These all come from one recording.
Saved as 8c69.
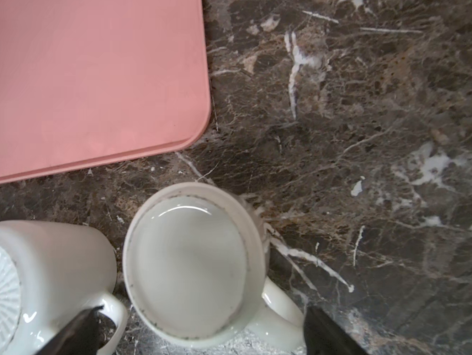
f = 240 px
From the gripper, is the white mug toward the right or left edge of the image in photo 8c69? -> left
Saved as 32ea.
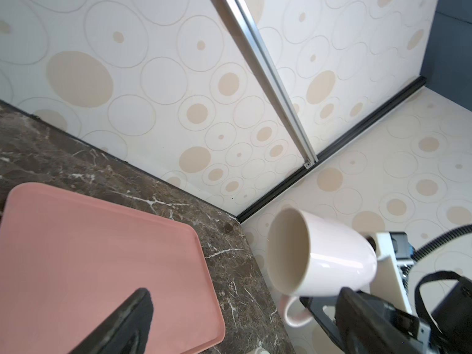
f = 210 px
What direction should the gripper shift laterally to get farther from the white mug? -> left
